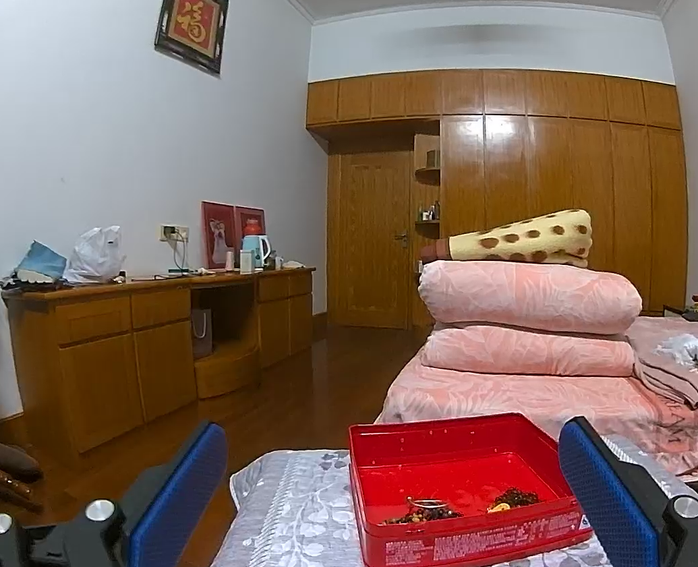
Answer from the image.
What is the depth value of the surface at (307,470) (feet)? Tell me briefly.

1.7 feet or so.

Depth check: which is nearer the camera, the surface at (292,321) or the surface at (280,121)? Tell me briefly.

The surface at (292,321), by the look of it.

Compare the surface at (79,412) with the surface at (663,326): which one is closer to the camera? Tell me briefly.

That would be the surface at (79,412).

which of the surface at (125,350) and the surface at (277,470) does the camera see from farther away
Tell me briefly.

the surface at (125,350)

